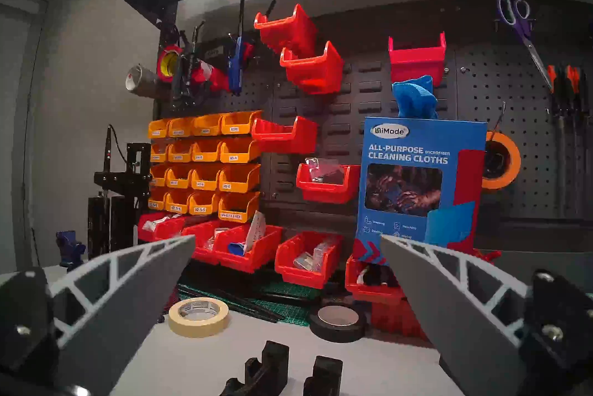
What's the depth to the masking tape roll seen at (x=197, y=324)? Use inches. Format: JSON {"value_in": 17.7}
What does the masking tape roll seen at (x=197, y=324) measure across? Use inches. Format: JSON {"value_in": 4.5}
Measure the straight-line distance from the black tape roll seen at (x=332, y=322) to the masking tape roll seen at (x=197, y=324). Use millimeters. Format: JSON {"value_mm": 246}
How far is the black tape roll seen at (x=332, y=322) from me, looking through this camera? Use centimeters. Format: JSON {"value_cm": 48.0}
